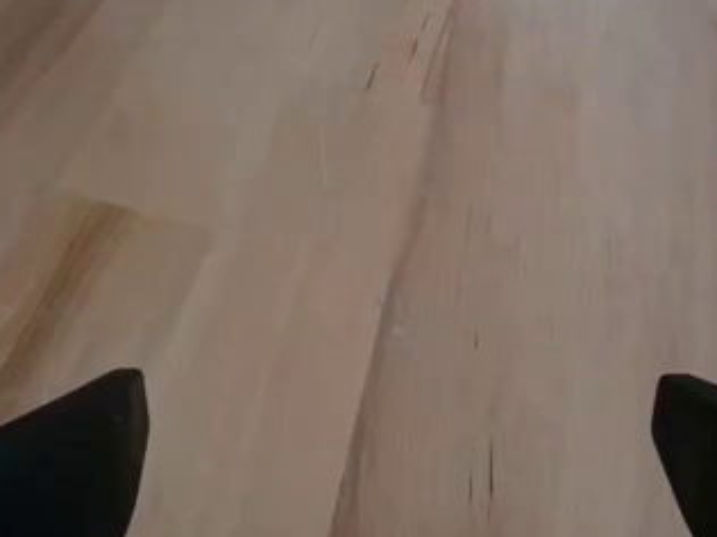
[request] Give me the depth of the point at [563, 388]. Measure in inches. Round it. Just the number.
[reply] 7
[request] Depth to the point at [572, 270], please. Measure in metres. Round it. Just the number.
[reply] 0.20
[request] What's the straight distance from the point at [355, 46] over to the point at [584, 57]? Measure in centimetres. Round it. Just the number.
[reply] 8
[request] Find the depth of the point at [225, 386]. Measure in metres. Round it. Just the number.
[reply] 0.17
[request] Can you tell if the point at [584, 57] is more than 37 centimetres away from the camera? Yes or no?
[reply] no
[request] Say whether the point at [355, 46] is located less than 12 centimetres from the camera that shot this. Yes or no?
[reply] no
